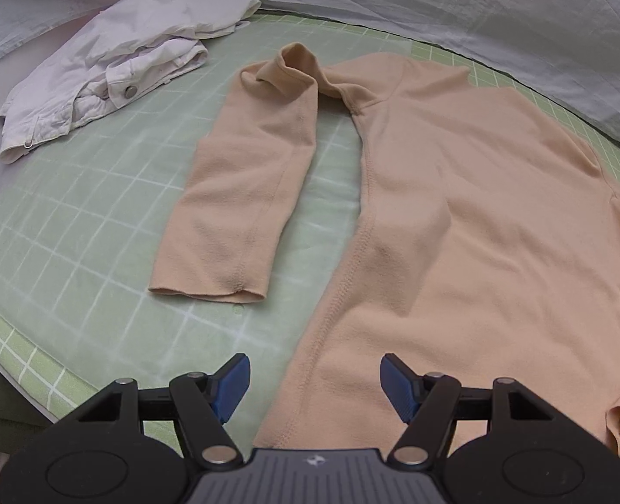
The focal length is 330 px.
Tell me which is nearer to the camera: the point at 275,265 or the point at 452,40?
the point at 275,265

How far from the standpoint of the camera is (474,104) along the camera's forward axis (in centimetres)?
34.6

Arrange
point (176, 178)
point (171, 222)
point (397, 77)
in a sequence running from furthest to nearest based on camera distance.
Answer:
point (397, 77)
point (176, 178)
point (171, 222)

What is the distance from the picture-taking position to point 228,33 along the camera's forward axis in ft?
1.387

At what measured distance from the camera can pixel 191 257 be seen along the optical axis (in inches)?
8.20

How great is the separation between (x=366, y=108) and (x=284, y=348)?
9.45 inches

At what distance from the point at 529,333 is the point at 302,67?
302 millimetres

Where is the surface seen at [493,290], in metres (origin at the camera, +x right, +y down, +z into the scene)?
(0.135, 0.026, 0.211)

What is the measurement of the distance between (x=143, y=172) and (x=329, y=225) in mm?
175

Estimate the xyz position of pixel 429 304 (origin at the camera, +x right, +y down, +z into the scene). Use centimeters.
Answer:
(8.1, 3.4, 20.6)

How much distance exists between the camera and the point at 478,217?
0.244 m

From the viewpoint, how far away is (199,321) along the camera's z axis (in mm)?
195

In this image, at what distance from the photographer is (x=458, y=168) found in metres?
0.274

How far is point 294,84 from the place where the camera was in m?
0.275

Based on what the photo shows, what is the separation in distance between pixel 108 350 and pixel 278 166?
18.3 cm

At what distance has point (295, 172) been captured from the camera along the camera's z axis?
24.1 centimetres

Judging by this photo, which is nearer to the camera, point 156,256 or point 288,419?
point 288,419

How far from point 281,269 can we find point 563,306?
23.1cm

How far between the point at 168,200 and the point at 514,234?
0.951ft

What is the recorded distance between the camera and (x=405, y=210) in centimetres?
22.9

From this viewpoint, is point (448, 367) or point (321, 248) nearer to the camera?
point (448, 367)

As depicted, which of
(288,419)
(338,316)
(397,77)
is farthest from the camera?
(397,77)

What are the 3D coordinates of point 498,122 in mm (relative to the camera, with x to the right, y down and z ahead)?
(228, -165, 329)
